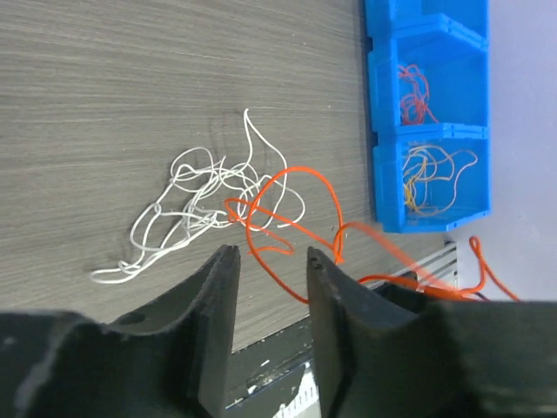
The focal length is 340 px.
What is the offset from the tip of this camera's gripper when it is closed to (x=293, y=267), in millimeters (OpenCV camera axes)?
(22, 57, 304)

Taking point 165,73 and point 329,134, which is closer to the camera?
point 165,73

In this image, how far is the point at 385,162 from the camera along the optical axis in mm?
535

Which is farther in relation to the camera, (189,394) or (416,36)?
(416,36)

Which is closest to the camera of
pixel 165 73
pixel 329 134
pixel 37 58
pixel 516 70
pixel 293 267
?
pixel 37 58

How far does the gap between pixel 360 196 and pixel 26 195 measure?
0.434m

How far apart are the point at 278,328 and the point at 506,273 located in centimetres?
58.6

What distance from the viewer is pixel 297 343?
1.514ft

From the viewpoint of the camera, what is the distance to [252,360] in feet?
1.351

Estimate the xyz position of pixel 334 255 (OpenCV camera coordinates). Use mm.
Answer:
(82, 66, 509)

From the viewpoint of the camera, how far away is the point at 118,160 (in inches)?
11.97

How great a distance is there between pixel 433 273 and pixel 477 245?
0.134 meters

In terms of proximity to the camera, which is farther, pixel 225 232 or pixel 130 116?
pixel 225 232

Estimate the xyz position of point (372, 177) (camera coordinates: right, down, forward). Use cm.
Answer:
(15.4, -5.6, 56.9)

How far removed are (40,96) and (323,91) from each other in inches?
13.39

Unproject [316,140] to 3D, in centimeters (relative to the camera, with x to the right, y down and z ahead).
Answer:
(5.1, -9.8, 47.5)

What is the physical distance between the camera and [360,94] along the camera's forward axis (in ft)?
1.778

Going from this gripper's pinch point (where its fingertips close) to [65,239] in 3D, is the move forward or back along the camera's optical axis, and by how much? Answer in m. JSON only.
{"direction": "forward", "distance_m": 0.129}

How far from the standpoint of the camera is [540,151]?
66.4 cm

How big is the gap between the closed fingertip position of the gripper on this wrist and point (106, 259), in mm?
213

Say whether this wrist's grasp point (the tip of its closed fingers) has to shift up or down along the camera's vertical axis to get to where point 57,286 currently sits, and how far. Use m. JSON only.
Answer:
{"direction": "down", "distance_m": 0.043}

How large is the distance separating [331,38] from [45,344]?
536mm

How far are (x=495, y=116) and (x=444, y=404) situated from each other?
830 mm

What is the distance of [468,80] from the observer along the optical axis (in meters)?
0.628

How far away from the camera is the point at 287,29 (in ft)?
1.425

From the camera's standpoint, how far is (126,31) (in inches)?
12.01

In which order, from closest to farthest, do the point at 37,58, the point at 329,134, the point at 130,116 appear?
the point at 37,58 → the point at 130,116 → the point at 329,134
